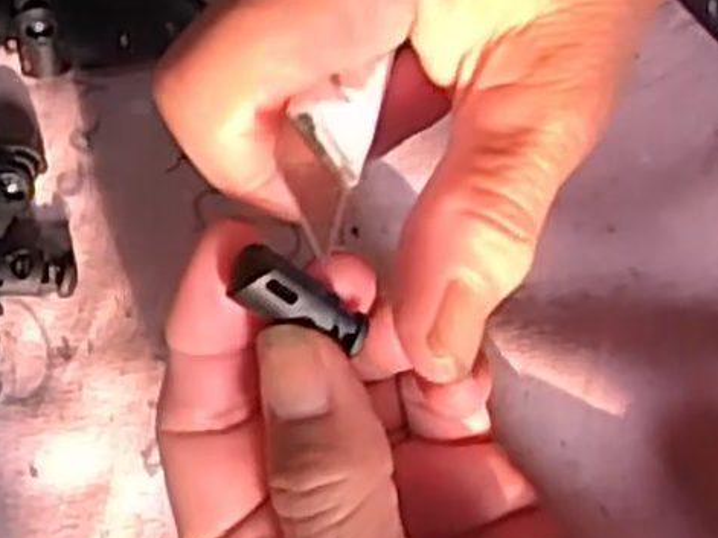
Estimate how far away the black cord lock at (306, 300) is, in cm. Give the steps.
Edges: (233, 264), (364, 342)
Actual size ≈ 2.8 cm
Size in pixels = √((364 - 233)² + (342 - 264)²) = 152 px
Focal length ≈ 1130 px
Distance from the camera = focal length · actual size / size in pixels = 1130 · 2.8 / 152 = 20.8 cm
